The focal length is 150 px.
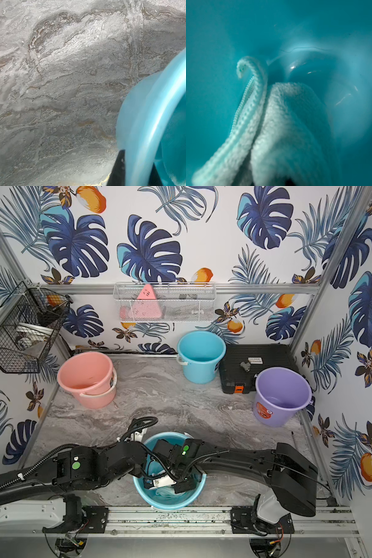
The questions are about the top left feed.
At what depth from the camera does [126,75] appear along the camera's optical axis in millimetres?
264

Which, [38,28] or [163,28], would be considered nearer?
[163,28]

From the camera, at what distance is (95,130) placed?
261mm

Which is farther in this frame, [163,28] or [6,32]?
[6,32]

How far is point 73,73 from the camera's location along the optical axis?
0.284 meters

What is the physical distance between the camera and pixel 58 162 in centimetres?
26.7

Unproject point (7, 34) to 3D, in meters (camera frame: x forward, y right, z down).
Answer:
(0.314, -0.147, -0.102)

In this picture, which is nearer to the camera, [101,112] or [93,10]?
[101,112]

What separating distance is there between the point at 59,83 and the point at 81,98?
0.151ft

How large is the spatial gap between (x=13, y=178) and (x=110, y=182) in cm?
25.5

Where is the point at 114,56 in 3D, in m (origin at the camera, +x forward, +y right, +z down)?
(0.274, 0.041, -0.065)

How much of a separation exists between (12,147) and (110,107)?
0.161m

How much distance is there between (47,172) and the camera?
10.60 inches

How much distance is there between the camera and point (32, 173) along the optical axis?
0.901 feet

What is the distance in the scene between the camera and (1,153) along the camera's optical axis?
0.955 feet

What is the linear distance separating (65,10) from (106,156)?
0.261m

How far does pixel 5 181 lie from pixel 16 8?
10.70 inches

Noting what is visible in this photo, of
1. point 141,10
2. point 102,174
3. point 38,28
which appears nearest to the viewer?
point 102,174

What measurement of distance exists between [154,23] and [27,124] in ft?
0.941

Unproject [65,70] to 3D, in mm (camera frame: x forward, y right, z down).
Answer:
(287, -45, -38)

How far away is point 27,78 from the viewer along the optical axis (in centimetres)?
29.8

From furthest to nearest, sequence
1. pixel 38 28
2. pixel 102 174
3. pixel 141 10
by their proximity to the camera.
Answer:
pixel 38 28 → pixel 141 10 → pixel 102 174

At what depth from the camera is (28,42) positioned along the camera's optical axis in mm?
305
